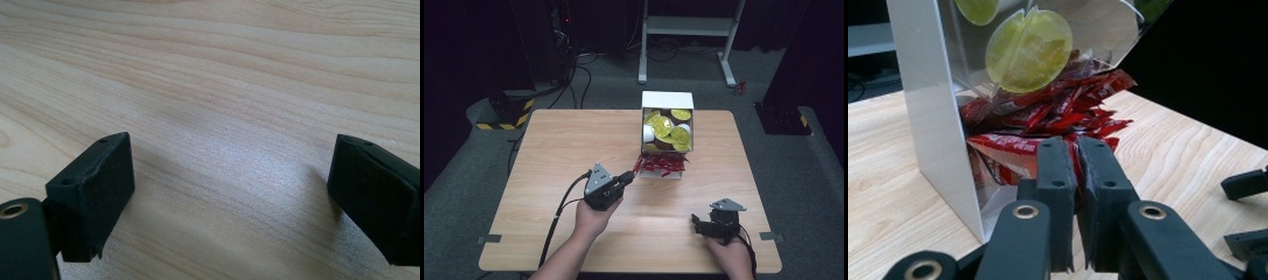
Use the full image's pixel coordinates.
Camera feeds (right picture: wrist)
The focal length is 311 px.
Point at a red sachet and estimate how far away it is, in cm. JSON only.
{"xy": [1004, 149], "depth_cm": 16.7}
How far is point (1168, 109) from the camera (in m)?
0.497
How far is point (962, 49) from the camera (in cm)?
18.8
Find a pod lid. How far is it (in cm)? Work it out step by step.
Position in the image: (1030, 50)
Edge pixels: (996, 83), (1062, 18)
Span in the image = √((1062 − 996)² + (83 − 18)²) = 93 px
Actual span ≈ 5.1 cm
Distance from the camera = focal length × actual span / span in the image = 311 × 5.1 / 93 = 17.1 cm
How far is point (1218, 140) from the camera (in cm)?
42.8
